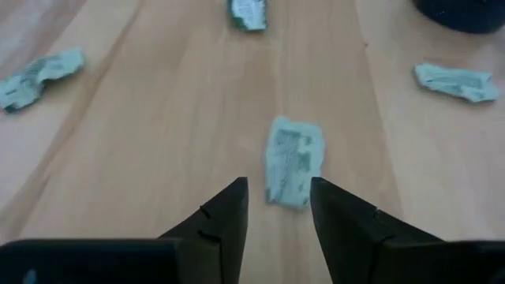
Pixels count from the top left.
Q1. What lateral and vertical jog brings the TCP onto the line toward the black mug (cm)? Roughly is fine.
A1. right: 17, up: 8

